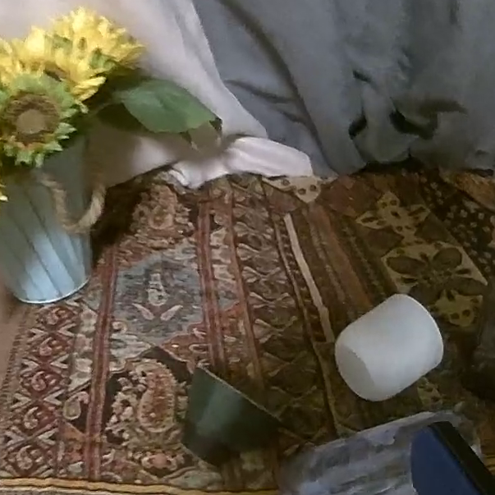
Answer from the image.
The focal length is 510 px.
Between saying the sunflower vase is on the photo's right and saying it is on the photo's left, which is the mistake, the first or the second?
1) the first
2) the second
1) the first
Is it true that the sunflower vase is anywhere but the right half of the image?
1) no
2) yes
2) yes
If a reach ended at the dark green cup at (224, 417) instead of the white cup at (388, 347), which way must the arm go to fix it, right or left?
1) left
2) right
2) right
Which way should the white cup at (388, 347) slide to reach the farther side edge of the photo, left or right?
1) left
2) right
1) left
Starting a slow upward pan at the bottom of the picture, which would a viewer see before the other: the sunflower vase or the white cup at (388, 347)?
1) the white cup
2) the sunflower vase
1) the white cup
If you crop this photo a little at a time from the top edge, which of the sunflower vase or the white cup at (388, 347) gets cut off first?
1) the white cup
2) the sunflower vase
2) the sunflower vase
